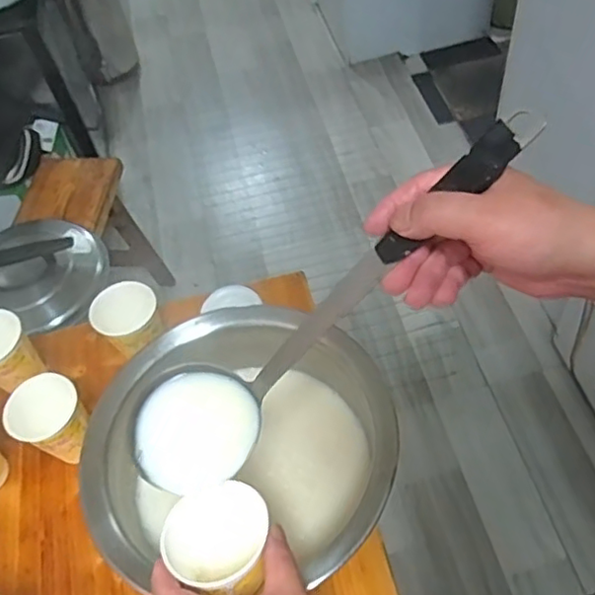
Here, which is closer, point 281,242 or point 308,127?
point 281,242

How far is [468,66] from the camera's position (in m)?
2.245

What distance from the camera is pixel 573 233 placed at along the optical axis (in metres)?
0.334

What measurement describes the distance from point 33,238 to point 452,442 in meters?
0.998

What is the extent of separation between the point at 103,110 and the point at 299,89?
0.674 metres

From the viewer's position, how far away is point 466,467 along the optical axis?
1.370 metres

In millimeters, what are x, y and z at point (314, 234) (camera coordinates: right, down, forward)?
(52, -186, 1814)

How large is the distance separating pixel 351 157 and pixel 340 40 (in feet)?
1.999

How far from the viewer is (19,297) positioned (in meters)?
1.283

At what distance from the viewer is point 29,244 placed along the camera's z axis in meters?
1.270

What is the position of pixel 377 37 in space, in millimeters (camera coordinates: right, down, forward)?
(285, -919, 2182)

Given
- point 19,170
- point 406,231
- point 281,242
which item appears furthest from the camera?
point 281,242

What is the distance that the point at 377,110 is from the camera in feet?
6.782

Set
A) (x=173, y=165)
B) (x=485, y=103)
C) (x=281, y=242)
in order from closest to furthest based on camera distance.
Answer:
(x=281, y=242) < (x=173, y=165) < (x=485, y=103)

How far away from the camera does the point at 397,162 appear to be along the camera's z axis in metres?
1.914

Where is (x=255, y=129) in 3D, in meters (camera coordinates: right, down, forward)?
(-0.139, -0.570, 2.122)

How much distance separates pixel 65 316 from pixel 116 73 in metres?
1.263

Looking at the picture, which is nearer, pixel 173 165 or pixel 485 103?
pixel 173 165

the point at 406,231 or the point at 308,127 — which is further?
the point at 308,127

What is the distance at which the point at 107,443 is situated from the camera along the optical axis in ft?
2.015

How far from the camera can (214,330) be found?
0.665 metres

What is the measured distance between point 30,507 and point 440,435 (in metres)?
0.930

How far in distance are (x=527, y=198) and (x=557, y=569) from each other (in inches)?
44.65
